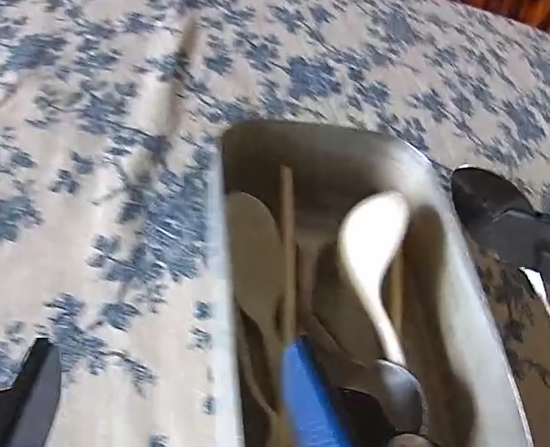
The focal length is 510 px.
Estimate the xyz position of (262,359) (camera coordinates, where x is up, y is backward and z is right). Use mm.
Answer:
(-62, -232, -4)

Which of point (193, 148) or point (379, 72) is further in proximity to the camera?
point (379, 72)

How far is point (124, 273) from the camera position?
252 millimetres

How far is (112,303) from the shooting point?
239 mm

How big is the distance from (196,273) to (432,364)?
0.443ft

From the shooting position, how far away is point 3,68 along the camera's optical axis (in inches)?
13.52

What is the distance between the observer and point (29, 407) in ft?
0.283

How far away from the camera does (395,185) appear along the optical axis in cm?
30.2

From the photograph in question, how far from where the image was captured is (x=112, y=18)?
1.388ft

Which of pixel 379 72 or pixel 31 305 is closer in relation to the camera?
pixel 31 305

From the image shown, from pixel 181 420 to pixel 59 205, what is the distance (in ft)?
0.459

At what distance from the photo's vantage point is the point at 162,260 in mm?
263

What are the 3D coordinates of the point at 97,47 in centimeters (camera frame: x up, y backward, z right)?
(14.6, -38.6, -14.1)

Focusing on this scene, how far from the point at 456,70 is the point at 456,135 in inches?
5.13

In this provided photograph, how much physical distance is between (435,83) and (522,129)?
99 mm

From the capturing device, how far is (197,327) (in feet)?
0.794

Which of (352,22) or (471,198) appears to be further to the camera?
(352,22)

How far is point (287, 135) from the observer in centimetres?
28.0

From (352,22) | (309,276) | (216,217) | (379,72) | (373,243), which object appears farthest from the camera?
(352,22)

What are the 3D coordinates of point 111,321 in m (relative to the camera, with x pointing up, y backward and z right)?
(-0.047, -0.232, -0.077)

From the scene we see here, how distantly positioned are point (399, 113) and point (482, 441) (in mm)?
280

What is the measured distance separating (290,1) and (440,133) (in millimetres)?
231

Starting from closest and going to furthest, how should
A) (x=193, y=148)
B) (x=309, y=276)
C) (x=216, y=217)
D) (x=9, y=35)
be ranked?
1. (x=216, y=217)
2. (x=309, y=276)
3. (x=193, y=148)
4. (x=9, y=35)
